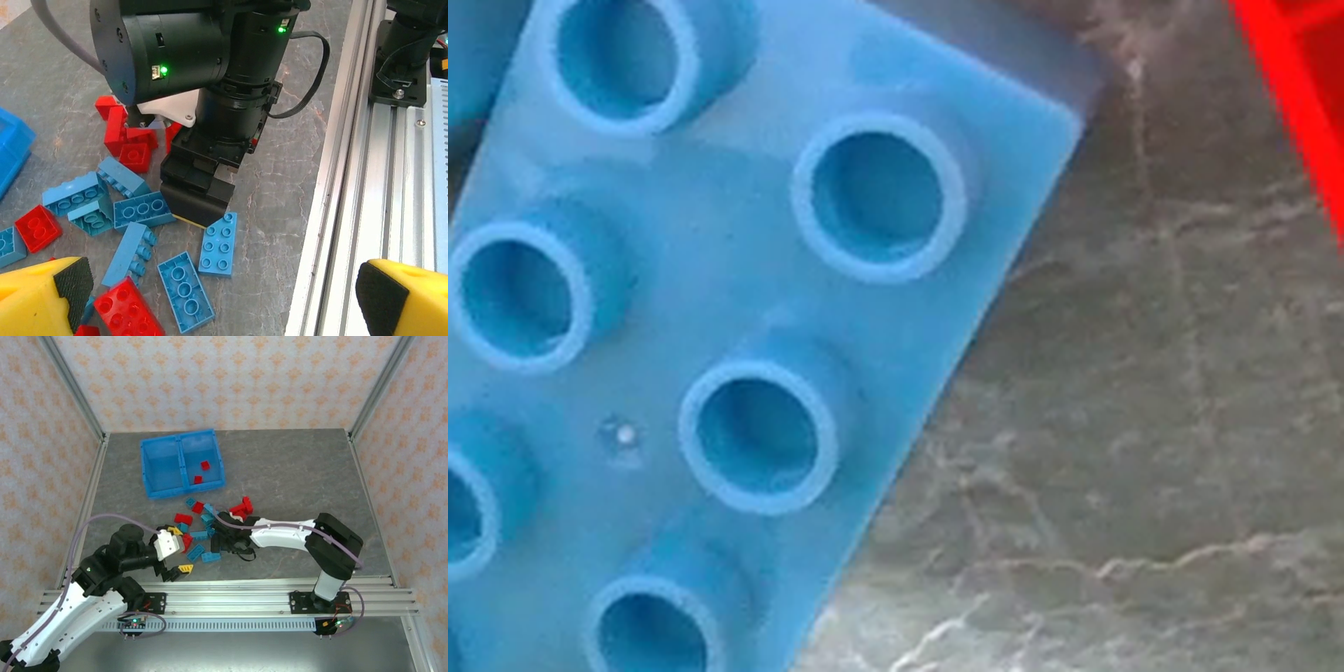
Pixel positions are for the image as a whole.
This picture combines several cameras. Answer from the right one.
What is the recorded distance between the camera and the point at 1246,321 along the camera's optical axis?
9.1cm

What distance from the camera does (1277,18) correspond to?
0.06 m

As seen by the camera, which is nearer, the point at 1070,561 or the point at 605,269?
the point at 605,269

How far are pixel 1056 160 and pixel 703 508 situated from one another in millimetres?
31

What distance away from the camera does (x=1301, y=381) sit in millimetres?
92

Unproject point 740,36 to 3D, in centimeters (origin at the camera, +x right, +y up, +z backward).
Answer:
(-0.9, 1.7, -7.3)

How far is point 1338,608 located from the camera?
0.10 metres

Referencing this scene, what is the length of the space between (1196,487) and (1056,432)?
0.01 m

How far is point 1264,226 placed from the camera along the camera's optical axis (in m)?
0.09

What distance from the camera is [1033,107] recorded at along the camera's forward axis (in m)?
0.07

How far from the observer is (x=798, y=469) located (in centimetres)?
8.1

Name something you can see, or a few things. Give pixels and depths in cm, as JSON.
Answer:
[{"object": "blue studded brick", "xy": [684, 387], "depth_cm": 8.2}]

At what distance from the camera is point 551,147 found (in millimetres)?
78

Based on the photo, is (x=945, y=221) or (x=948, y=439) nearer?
(x=945, y=221)

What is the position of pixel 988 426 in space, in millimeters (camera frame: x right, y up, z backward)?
(7, -6, -99)

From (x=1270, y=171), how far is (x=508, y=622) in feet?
0.19
